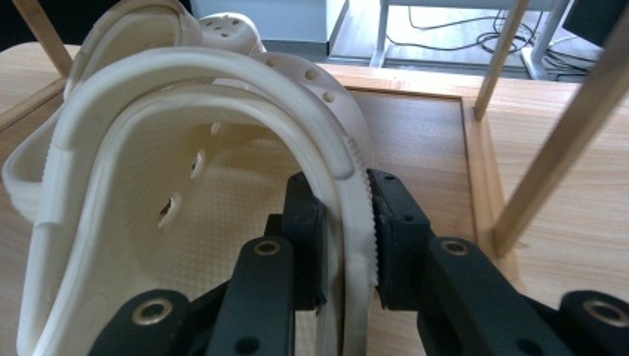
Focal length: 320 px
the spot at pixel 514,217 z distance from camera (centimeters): 17.2
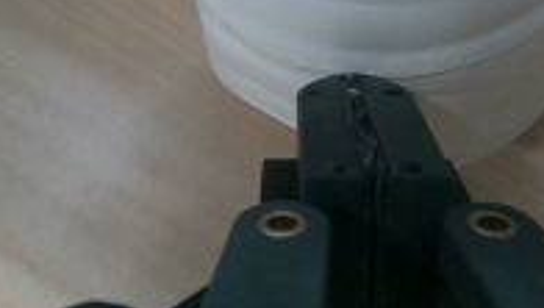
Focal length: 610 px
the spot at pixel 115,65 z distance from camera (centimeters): 17.7
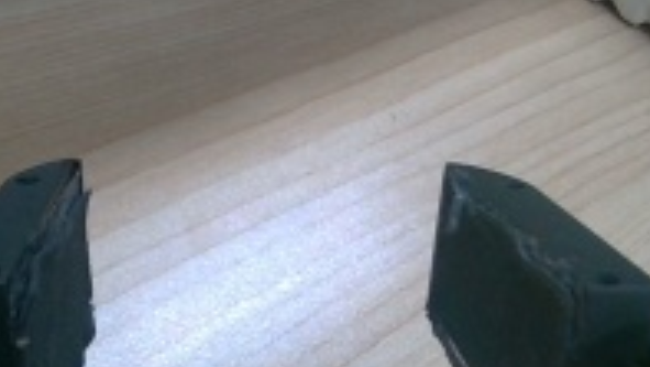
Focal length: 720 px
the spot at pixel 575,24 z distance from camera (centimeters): 26.2
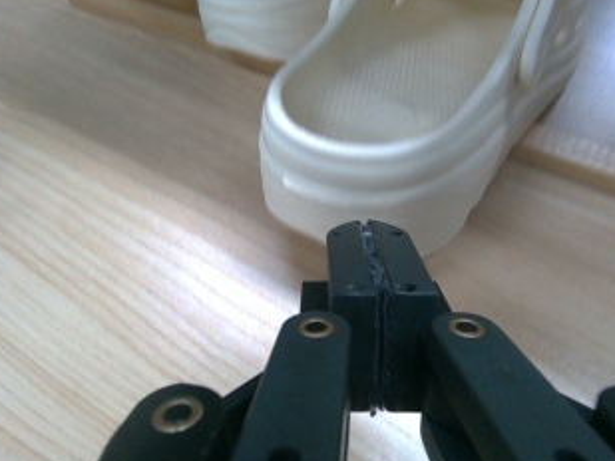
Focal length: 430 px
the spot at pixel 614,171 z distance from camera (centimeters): 19.2
